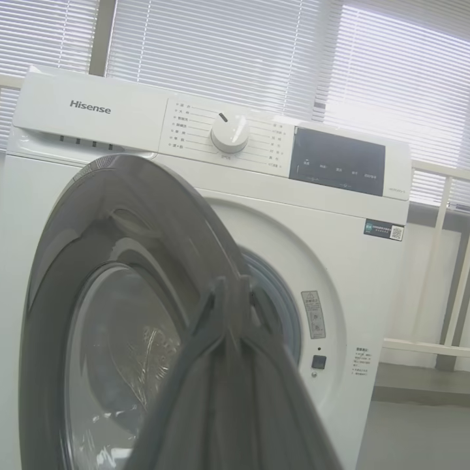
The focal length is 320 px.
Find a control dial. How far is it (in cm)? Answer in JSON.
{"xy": [228, 132], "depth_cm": 45.0}
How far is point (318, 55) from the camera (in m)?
1.460
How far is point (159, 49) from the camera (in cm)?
142.0
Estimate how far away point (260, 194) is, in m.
0.474
